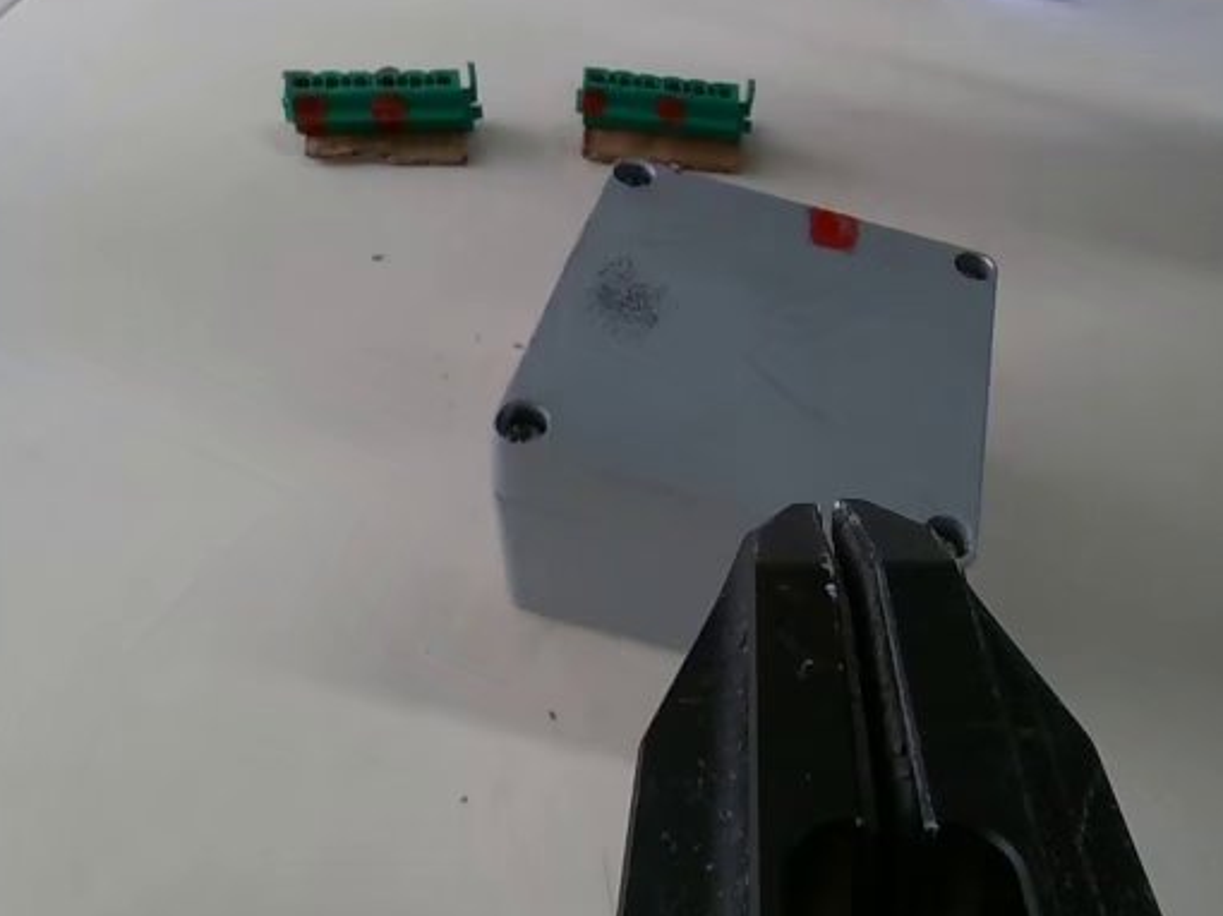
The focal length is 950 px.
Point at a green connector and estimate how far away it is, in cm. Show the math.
Pixel: (387, 101)
Endpoints: (283, 107), (475, 97)
Span in pixels = sqrt((475 - 283)^2 + (107 - 97)^2) = 192 px
Physical span ≈ 4.8 cm
Depth = focal length * physical span / span in pixels = 950 * 4.8 / 192 = 23.8 cm
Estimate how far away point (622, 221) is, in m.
0.173
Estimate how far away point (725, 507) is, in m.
0.142
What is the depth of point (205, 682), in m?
0.169
